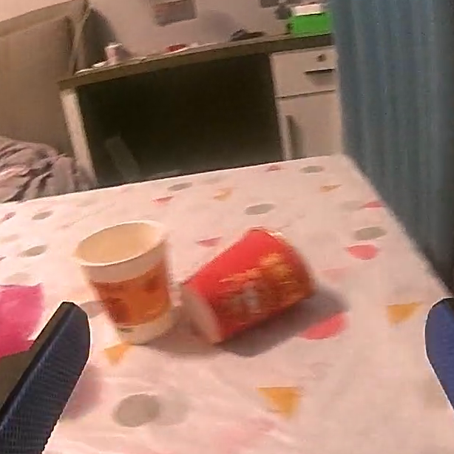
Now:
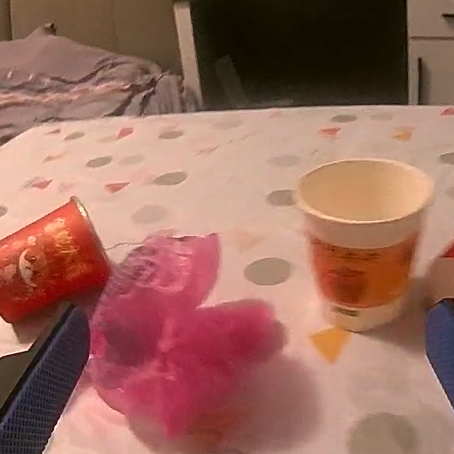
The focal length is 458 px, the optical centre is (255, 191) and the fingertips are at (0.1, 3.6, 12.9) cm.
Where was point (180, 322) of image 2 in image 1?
out of view
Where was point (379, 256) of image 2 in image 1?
[126, 287]
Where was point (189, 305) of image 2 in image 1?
[7, 325]
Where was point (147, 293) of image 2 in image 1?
out of view
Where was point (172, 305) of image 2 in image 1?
out of view
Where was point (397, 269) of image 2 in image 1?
[146, 295]
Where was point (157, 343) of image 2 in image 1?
out of view
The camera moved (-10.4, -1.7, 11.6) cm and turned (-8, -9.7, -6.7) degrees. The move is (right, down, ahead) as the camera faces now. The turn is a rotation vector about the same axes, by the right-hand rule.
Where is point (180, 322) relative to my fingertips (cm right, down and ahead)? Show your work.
Same point in image 1: out of view, so can't triangulate
Depth by eye ≈ 17.9 cm
Right of the camera ≈ -3.0 cm
Down from the camera ≈ 5.3 cm
Offset = (right, down, depth) - fingertips = (-3.0, 5.3, 17.9) - (0.1, 3.6, 12.9) = (-3.1, 1.7, 5.0) cm
Would closing now pinch that exact spot? no
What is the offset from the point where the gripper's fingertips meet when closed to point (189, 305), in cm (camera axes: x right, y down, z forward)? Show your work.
Same point in image 1: (7, 325)
Lens distortion: too large to triangulate
Depth by eye ≈ 18.0 cm
Right of the camera ≈ -2.7 cm
Down from the camera ≈ 4.6 cm
Offset = (right, down, depth) - fingertips = (-2.7, 4.6, 18.0) - (0.1, 3.6, 12.9) = (-2.8, 1.0, 5.1) cm
Would closing now pinch that exact spot? no
